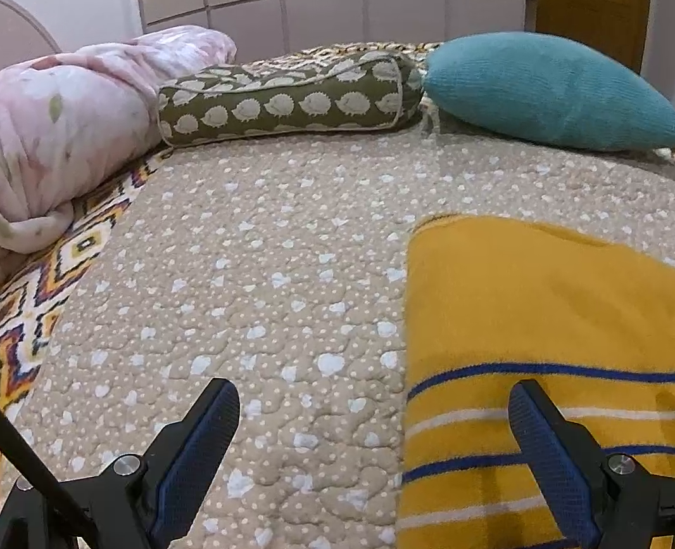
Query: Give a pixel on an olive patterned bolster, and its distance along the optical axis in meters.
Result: 289,103, 0.515 meters
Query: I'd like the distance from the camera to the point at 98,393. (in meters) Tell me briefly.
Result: About 0.247 meters from the camera.
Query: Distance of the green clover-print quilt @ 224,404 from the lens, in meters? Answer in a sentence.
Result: This image doesn't seem to have a green clover-print quilt in it.
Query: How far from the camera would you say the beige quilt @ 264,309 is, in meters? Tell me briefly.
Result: 0.301 meters, roughly.
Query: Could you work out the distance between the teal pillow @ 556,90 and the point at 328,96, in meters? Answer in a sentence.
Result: My estimate is 0.312 meters.
